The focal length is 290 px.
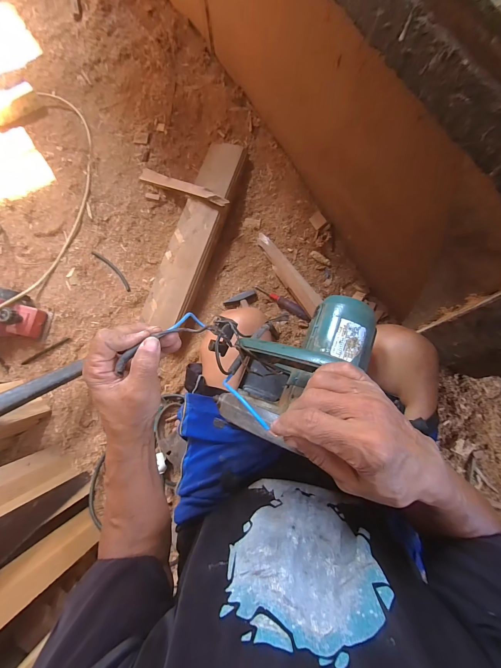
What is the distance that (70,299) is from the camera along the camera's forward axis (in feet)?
2.668

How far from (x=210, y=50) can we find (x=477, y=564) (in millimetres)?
1360

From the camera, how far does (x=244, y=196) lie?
2.831 ft

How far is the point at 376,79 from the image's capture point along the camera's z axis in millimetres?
461

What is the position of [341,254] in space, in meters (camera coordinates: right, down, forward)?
(0.256, -0.224, 0.807)

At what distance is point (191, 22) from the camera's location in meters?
0.932

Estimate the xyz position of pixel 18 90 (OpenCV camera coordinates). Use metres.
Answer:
(-0.794, -0.835, 0.980)

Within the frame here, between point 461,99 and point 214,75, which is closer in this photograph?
point 461,99

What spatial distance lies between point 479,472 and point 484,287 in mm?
554

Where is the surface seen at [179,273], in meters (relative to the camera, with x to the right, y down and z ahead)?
(-0.194, -0.164, 0.776)

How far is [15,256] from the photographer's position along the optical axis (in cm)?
84.5

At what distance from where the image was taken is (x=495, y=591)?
25.9 cm

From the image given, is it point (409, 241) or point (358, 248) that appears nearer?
point (409, 241)

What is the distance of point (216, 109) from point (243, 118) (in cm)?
11.4

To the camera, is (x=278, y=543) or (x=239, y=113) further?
(x=239, y=113)

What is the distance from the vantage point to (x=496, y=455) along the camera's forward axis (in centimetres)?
68.7

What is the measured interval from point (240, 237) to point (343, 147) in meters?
0.351

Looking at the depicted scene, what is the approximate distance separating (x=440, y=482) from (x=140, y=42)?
148.6cm

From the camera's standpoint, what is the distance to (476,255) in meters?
0.370

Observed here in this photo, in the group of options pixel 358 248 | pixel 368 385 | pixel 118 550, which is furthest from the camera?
pixel 358 248

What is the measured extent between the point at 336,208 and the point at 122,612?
2.771ft

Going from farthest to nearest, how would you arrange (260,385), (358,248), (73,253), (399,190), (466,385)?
(73,253), (358,248), (466,385), (399,190), (260,385)

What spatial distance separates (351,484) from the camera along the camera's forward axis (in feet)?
0.751
